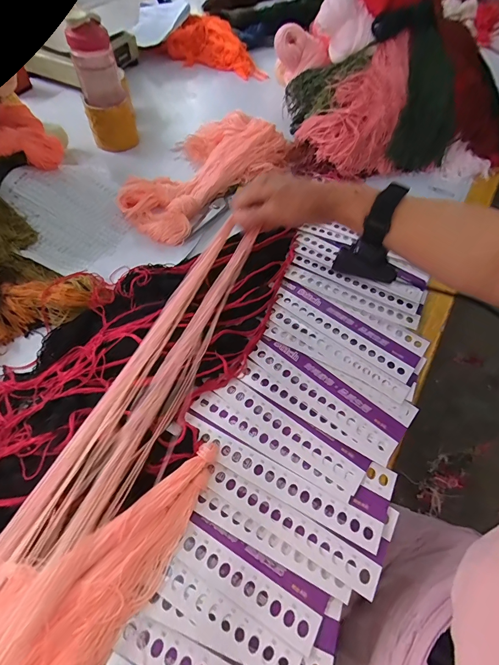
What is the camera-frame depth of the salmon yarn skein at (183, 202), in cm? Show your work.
Edge pixels: (136, 229), (273, 124)
Physical size across the view ≈ 30.8 cm
Apparent size = √((273 - 136)² + (229 - 124)²) = 173 px
Focal length ≈ 350 px
Distance = focal length · physical size / apparent size = 350 · 30.8 / 173 = 62.3 cm
